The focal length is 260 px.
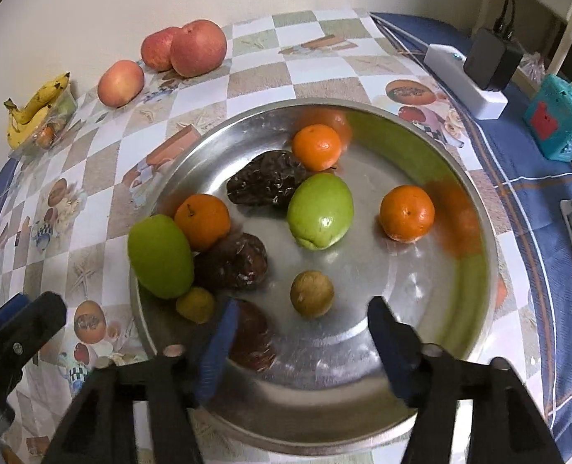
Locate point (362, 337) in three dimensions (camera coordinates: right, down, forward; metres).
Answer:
(0.047, 0.066, 0.144)

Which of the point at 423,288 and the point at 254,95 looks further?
the point at 254,95

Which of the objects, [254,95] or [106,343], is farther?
[254,95]

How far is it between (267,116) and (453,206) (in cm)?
15.1

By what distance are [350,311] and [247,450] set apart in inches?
4.72

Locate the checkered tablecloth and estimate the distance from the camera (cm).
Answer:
(260,71), 24.3 cm

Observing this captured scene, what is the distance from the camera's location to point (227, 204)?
189 mm

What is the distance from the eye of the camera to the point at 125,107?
0.278 meters

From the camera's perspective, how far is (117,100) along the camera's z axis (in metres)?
0.263

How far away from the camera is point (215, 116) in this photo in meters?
0.220

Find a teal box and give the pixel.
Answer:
[559, 119]

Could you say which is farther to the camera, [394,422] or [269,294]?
[269,294]

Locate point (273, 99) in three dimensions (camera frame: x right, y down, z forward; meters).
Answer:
(-0.013, -0.124, 0.216)

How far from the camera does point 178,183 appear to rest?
174 millimetres

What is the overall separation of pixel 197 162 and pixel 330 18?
1.069ft

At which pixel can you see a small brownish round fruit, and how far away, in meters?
(312, 294), 0.135 meters

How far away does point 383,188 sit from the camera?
0.177m

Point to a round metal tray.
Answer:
[422,295]

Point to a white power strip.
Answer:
[465,79]

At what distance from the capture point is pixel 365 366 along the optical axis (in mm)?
136

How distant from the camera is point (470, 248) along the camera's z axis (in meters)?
0.131

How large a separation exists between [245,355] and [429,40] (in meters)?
0.458
